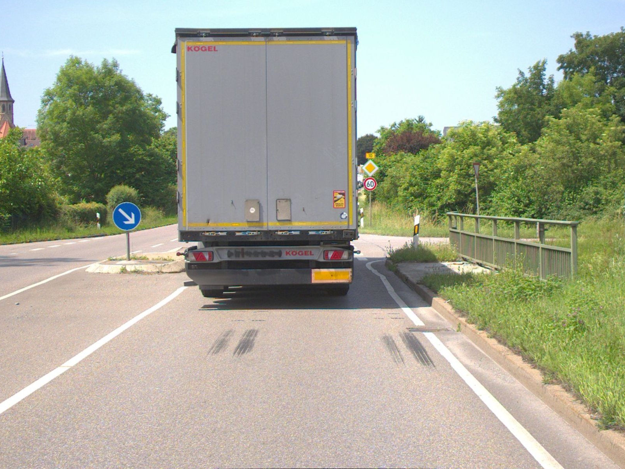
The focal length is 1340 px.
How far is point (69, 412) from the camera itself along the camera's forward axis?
978 cm

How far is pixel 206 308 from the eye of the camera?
1889cm

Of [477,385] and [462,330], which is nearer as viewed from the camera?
[477,385]

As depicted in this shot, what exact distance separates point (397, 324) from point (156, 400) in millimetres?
6733

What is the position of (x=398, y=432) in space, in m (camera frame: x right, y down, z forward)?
(0.58, 1.34, 9.10)

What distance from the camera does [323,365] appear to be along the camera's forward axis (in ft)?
41.8

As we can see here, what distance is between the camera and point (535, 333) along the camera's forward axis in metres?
12.9

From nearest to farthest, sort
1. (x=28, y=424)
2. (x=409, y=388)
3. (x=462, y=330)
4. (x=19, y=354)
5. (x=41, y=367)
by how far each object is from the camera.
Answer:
(x=28, y=424) < (x=409, y=388) < (x=41, y=367) < (x=19, y=354) < (x=462, y=330)

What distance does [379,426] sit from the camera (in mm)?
9353

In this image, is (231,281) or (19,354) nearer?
(19,354)

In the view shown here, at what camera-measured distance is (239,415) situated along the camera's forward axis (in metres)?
9.71

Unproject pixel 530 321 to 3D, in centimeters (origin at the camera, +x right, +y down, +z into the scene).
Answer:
(228, 90, 1402)

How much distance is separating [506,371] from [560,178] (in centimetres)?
4595

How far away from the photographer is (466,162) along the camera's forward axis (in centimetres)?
6373

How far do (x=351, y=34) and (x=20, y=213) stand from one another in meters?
39.6

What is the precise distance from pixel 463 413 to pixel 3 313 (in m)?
9.94

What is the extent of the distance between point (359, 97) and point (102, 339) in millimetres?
5491

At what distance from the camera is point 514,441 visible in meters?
8.77

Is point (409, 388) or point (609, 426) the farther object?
point (409, 388)

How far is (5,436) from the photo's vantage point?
874cm

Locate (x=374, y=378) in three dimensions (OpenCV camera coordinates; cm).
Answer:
(55, 126, 1183)

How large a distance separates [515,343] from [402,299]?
7422 mm

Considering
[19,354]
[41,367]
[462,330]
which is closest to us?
[41,367]
